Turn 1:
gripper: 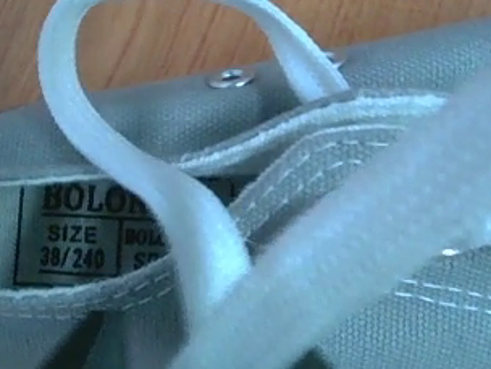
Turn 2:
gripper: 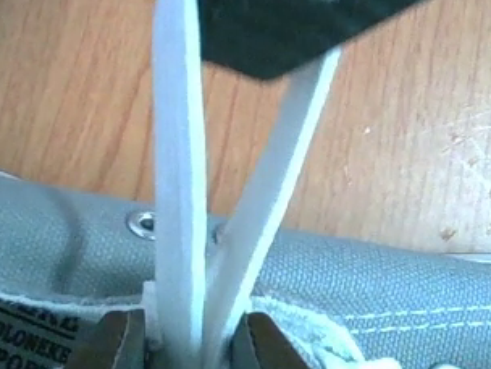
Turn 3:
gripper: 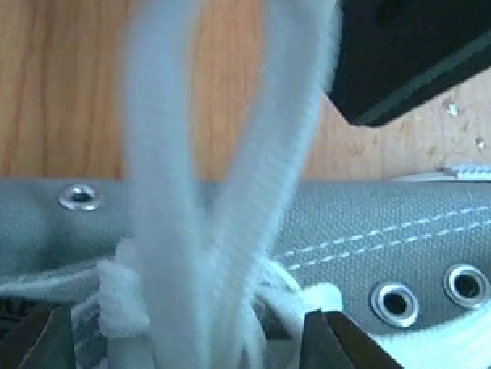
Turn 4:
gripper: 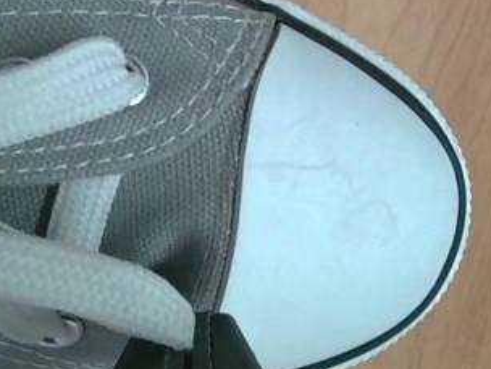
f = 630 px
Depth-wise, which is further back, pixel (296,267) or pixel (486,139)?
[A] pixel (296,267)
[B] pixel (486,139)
[B]
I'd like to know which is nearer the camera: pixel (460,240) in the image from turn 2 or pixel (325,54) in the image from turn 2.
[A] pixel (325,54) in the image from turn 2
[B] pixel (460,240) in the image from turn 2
[A]
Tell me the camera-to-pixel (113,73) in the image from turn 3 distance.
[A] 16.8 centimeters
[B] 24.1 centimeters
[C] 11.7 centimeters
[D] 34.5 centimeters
[A]
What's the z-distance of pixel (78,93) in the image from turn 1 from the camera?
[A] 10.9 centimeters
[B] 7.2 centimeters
[A]
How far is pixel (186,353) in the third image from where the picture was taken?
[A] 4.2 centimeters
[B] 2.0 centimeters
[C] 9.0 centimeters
[C]
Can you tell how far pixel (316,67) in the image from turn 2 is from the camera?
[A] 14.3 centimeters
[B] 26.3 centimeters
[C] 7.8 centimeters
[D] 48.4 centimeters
[C]
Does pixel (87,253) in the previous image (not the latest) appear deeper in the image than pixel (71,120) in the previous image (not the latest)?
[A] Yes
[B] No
[B]
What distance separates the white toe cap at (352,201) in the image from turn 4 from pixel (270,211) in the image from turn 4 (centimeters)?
1.6 centimeters
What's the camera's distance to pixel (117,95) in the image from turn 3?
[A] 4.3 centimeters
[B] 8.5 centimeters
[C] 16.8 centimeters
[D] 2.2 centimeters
[C]
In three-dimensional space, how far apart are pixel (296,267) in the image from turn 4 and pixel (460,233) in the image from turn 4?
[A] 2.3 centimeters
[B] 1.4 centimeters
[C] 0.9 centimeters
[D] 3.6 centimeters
[D]
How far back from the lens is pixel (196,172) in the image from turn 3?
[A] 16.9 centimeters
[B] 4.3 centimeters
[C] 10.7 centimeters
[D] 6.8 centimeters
[A]
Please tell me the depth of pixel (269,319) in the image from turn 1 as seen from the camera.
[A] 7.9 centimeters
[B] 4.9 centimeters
[A]
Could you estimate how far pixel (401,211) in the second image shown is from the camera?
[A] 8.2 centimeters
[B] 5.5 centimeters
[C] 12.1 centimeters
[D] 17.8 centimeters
[D]
